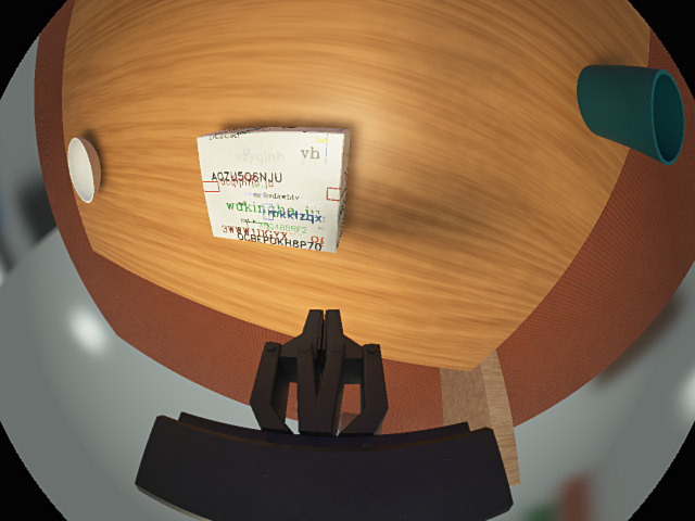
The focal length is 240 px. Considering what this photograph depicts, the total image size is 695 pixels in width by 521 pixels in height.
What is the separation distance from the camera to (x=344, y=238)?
0.20m

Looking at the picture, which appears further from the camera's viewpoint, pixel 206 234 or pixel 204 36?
pixel 206 234

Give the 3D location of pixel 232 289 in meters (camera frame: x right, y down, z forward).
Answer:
(-0.139, 0.035, 0.264)

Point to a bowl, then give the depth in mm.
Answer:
(95, 170), 159 mm

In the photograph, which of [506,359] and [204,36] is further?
[506,359]

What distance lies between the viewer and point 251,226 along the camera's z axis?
0.551 ft

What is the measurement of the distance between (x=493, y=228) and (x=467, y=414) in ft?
4.92

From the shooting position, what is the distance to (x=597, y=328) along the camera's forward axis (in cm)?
136.3

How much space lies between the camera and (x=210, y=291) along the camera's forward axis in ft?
0.90

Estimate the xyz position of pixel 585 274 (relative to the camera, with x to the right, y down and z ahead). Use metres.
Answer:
(1.681, 0.096, 1.074)

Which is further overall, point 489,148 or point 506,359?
point 506,359

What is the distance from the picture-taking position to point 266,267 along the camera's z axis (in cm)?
23.5

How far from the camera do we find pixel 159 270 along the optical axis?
0.27m

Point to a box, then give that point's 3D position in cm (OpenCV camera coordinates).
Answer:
(277, 185), at (-4.6, -4.9, 14.6)

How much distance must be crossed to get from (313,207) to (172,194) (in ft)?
0.56

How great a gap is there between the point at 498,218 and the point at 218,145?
22.1cm

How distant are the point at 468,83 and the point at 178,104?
0.23 metres

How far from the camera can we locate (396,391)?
2204mm

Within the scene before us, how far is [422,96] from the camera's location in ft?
0.42
